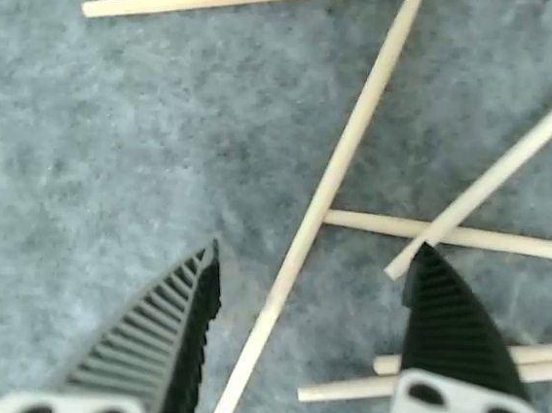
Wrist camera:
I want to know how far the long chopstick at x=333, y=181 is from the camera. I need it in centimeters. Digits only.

14.2

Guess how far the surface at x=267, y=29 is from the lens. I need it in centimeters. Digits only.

13.8

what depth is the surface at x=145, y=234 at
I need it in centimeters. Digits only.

14.3

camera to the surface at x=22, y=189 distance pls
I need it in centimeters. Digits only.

14.1

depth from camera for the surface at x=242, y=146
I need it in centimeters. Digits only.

14.1

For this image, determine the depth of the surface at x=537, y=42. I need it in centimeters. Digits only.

14.0

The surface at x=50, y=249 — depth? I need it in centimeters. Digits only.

14.3

